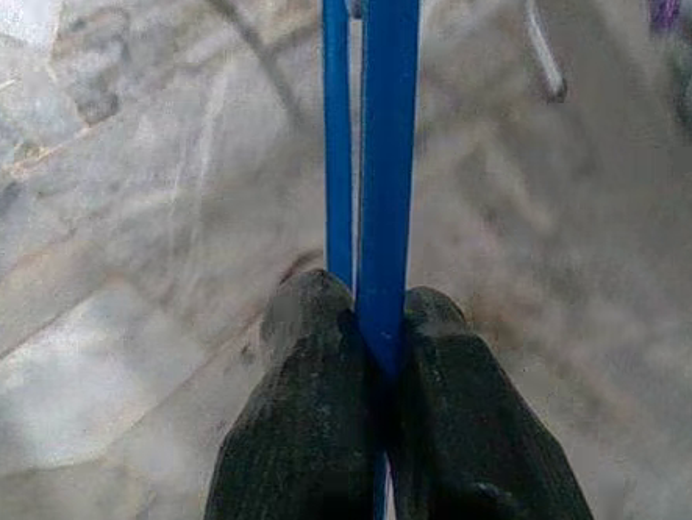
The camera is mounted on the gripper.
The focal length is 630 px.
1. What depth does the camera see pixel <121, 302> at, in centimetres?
Approx. 74.1 centimetres.
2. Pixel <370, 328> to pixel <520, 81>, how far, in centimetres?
Approx. 112.2 centimetres.
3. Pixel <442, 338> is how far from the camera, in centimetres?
Approx. 7.5 centimetres.
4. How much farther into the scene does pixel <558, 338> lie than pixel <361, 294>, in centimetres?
Approx. 97.4 centimetres.
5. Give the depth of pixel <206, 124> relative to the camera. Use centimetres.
Approx. 82.9 centimetres.
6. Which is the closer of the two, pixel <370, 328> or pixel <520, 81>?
Pixel <370, 328>.
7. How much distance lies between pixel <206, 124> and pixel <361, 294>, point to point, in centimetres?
Approx. 79.4 centimetres.
